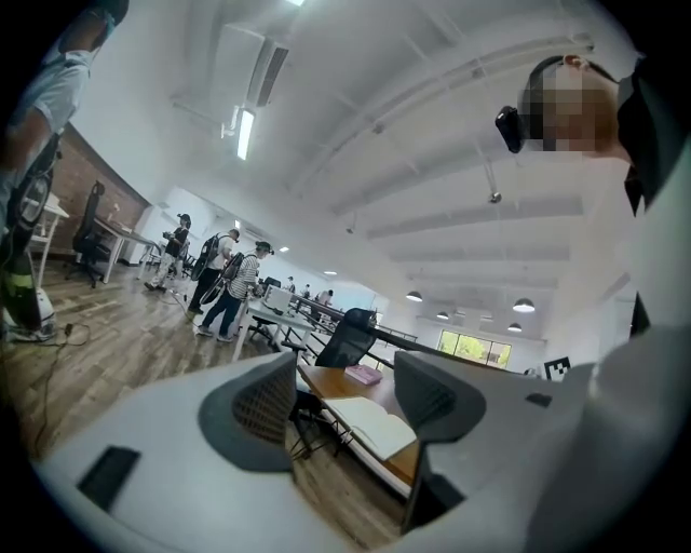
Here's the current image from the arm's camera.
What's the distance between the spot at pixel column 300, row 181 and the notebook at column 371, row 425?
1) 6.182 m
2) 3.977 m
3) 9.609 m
2) 3.977 m
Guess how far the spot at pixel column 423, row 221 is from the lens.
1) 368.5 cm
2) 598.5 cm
1) 368.5 cm
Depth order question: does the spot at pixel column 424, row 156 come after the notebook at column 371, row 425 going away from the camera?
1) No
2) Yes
2) Yes
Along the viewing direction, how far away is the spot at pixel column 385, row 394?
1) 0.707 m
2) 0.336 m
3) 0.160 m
1) 0.707 m
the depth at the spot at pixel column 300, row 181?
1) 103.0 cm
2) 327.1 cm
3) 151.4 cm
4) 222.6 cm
2) 327.1 cm
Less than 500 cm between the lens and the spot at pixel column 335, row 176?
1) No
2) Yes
2) Yes
